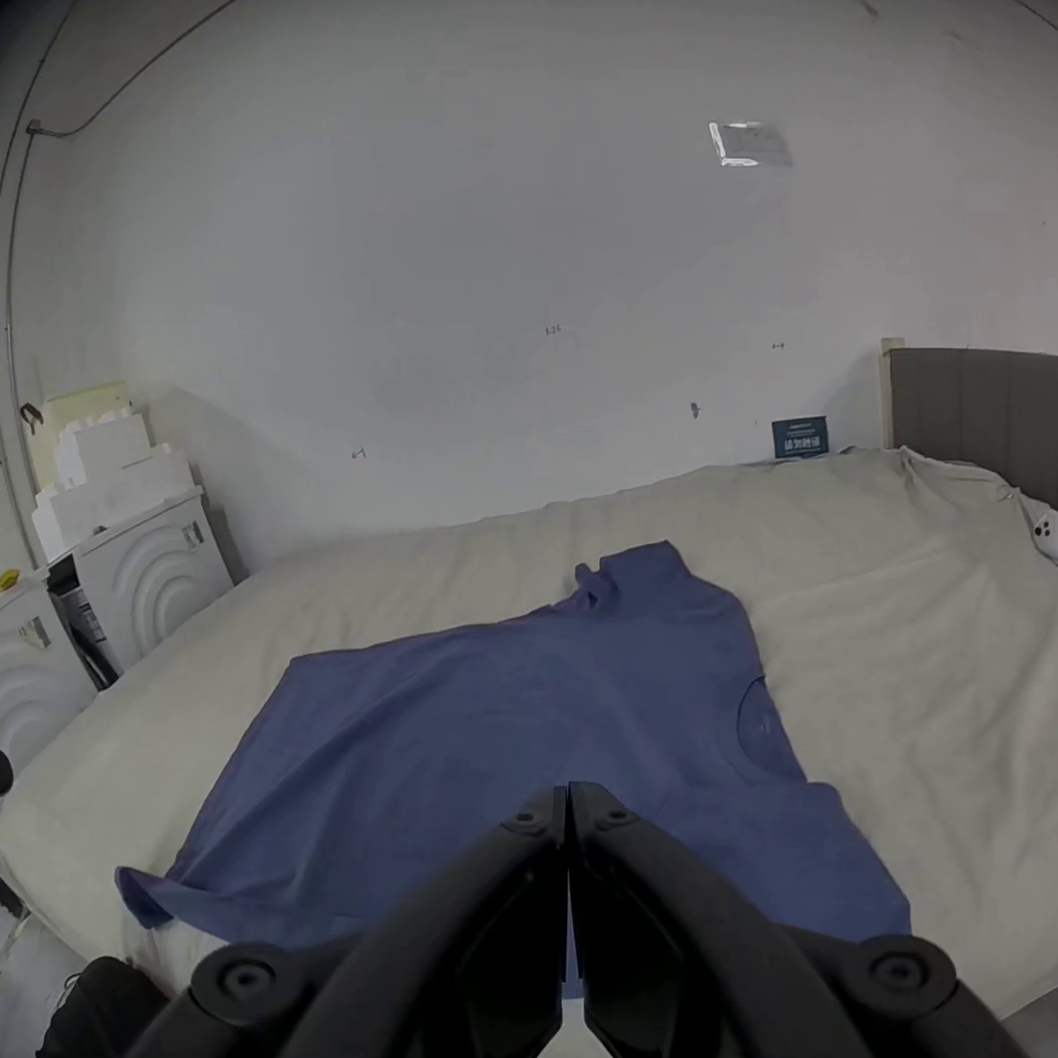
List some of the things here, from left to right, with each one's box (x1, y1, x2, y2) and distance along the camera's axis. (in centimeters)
- blue t-shirt: [117, 543, 909, 948]; 40.1 cm
- dark blue box: [772, 416, 829, 460]; 119.3 cm

